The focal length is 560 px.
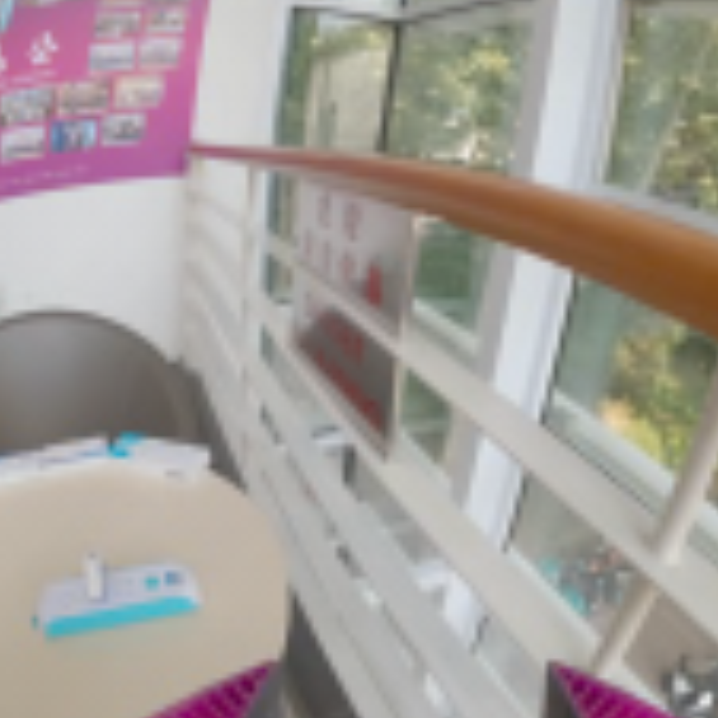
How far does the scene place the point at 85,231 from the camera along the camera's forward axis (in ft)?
7.51

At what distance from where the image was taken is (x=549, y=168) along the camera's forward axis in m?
1.49

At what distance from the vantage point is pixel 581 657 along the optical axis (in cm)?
39.9

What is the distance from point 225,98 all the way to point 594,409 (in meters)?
2.04

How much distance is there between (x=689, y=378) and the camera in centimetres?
138.5

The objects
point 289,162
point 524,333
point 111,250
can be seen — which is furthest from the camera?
point 111,250

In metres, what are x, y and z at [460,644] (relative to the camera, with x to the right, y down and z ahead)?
(0.119, 0.343, 0.602)

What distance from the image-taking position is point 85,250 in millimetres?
2322

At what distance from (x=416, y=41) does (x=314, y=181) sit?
2.11 m

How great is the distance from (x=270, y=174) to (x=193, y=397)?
1182 mm

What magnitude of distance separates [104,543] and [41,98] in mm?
2212

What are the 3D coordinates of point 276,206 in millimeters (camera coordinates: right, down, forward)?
(-428, -789, 2757)

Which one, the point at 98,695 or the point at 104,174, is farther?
the point at 104,174

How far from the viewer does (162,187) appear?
7.718 ft

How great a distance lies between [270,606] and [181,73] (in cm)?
235.1

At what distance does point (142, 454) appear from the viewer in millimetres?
787

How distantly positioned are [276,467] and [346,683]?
51.0 cm

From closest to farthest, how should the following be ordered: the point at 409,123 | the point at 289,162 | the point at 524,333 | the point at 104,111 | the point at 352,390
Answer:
the point at 352,390 → the point at 289,162 → the point at 524,333 → the point at 104,111 → the point at 409,123

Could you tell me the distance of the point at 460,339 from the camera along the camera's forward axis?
7.282 feet

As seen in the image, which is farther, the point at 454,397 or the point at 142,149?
the point at 142,149

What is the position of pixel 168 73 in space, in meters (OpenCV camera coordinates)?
(-0.867, -1.310, 2.130)

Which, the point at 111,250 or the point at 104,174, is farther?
the point at 111,250

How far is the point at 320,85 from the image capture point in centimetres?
254.8
